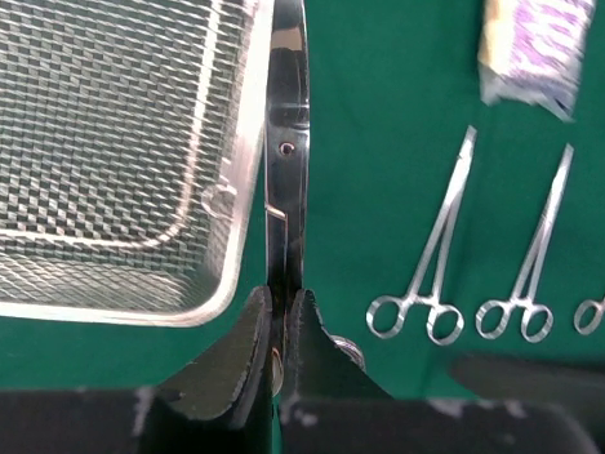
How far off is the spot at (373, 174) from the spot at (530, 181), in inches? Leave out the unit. 5.0
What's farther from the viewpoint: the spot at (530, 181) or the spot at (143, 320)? spot at (530, 181)
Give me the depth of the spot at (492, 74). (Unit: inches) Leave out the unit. 12.0
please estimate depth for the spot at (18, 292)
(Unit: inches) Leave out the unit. 9.7
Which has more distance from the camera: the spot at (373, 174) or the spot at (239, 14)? spot at (373, 174)
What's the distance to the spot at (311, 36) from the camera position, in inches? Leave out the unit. 12.0
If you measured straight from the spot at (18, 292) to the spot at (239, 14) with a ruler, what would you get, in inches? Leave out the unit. 7.4
